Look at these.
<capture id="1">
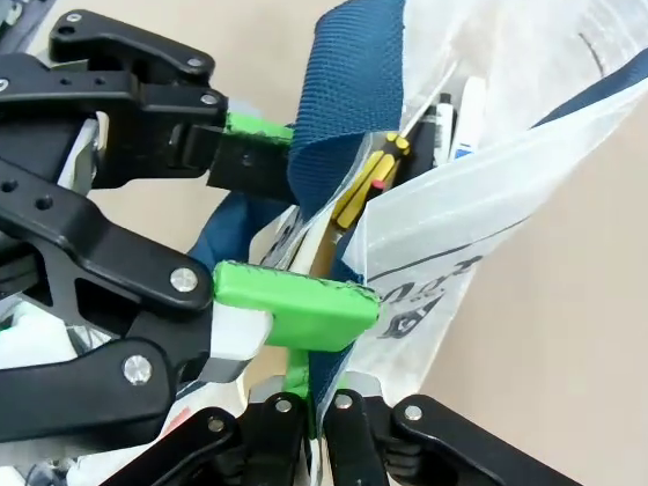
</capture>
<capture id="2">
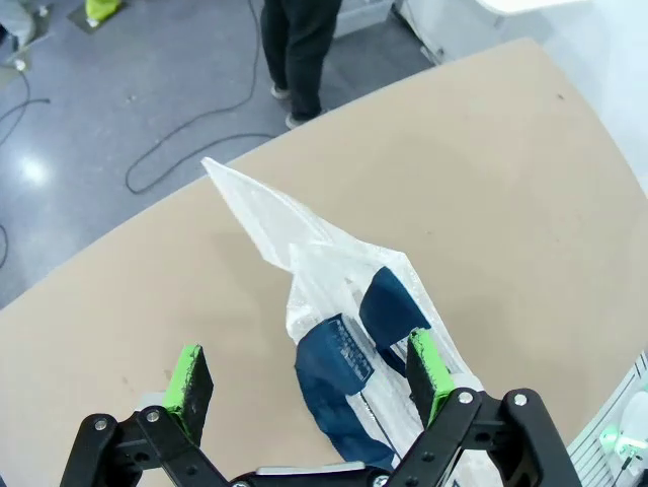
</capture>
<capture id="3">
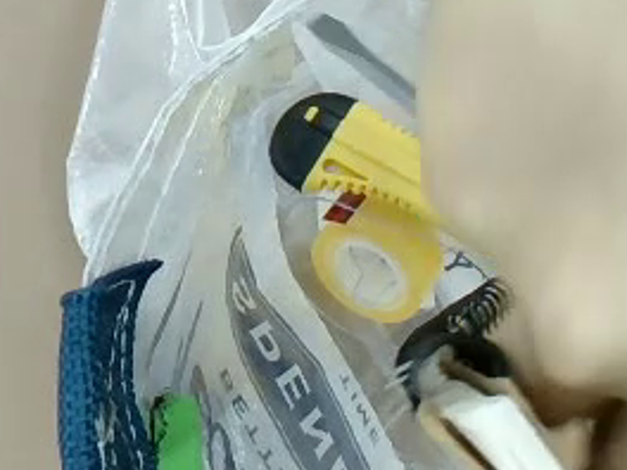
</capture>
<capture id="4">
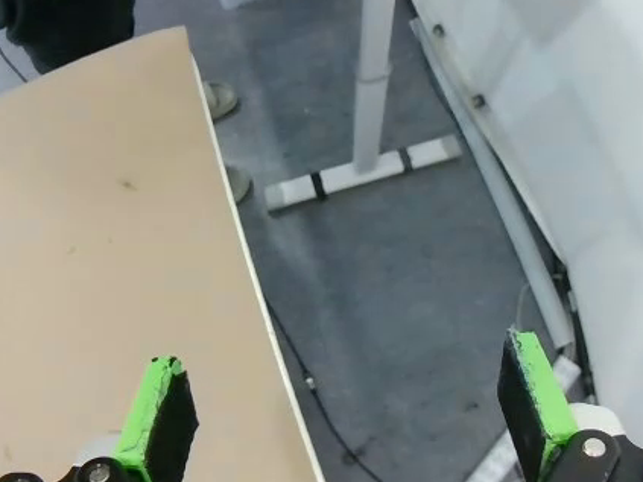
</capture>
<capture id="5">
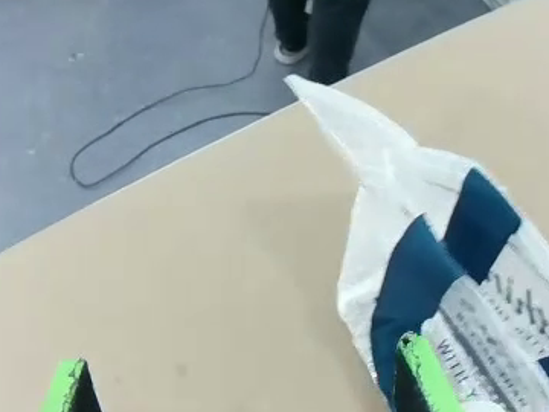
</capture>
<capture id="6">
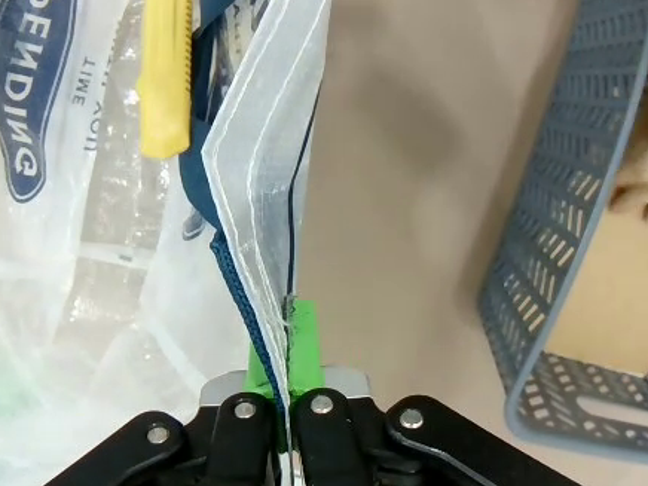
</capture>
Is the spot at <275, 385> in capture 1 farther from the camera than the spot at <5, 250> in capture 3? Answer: No.
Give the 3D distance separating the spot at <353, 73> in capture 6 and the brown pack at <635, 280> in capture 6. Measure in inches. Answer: 9.7 in.
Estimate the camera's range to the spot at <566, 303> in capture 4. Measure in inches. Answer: 49.8 in.
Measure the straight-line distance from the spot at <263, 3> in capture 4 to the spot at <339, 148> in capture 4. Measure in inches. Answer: 23.4 in.
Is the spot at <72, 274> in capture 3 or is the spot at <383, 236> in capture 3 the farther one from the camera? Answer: The spot at <72, 274> in capture 3.
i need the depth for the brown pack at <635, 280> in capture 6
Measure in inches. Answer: 13.5 in.
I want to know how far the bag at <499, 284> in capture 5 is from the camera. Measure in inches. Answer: 11.8 in.
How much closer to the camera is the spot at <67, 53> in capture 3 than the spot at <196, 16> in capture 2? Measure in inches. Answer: 48.8 in.
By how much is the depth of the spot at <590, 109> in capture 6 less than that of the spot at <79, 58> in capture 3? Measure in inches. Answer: 2.9 in.
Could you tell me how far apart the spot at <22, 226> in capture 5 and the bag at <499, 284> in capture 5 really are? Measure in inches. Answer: 57.2 in.
